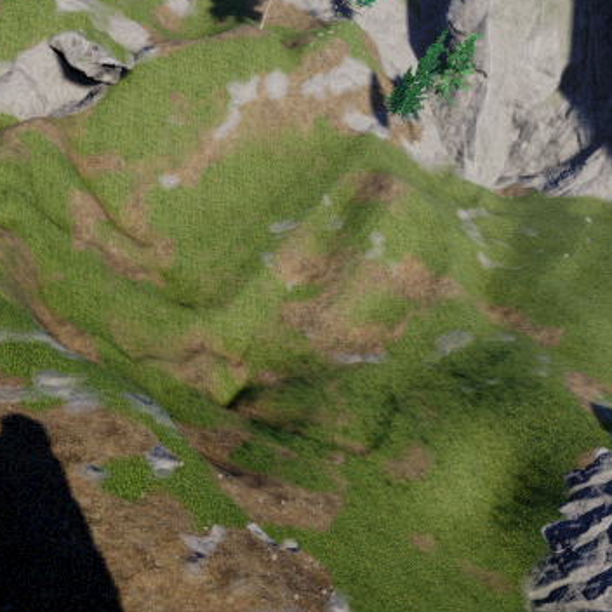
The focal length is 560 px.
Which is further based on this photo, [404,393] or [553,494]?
[404,393]

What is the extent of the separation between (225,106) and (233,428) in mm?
36362

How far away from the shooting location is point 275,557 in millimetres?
24133

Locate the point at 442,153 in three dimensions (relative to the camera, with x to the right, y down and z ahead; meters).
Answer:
(15.81, -17.78, 73.66)

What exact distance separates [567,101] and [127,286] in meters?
61.7

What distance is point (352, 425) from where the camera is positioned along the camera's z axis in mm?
39345

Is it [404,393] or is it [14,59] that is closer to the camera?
[404,393]

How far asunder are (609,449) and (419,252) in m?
25.0

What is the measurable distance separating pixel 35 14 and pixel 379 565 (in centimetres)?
5475

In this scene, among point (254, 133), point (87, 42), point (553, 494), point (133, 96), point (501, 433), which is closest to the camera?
point (553, 494)

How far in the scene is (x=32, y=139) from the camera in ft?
145

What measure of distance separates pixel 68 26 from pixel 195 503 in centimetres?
4892

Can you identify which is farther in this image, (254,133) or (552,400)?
(254,133)

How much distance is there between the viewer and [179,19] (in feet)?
222

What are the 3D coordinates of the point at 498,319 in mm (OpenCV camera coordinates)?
(17408, 1667, 55266)

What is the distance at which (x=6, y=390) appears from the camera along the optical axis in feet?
78.6

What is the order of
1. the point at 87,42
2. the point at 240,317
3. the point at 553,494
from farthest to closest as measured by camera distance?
the point at 87,42 → the point at 240,317 → the point at 553,494

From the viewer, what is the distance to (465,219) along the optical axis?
2625 inches

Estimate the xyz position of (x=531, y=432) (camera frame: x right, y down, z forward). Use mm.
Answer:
(15810, 9335, 41792)

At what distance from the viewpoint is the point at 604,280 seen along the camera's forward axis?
6125cm

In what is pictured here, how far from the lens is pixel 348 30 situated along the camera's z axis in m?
72.2

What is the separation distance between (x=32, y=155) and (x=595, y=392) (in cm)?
4799

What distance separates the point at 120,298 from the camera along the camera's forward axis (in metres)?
40.7
